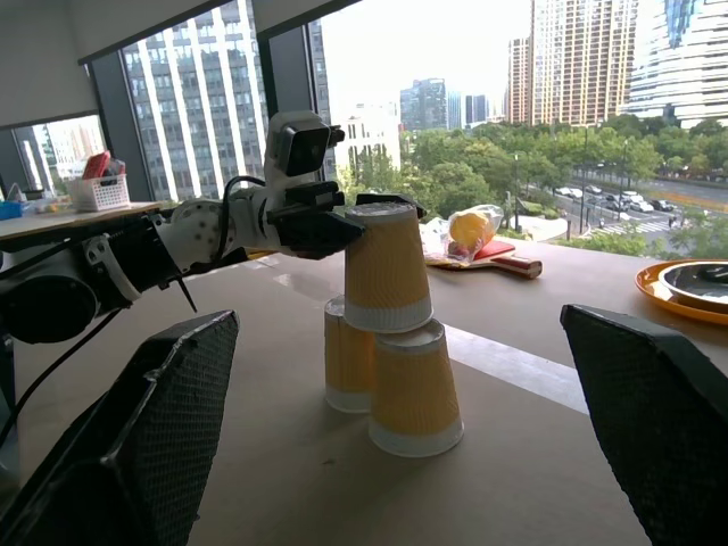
1. Locate the pyramid and estimate the distance from the camera (centimetres).
(385, 267), 32.0 cm
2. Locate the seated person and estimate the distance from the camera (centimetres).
I can't spot any seated person.
3. Could you estimate how far point (651, 278) is from the camera?
56.7 cm from the camera.
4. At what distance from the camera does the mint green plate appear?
No mint green plate in view, so I can't say.
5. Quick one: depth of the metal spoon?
I'd need a view that shows the metal spoon, and this one doesn't.
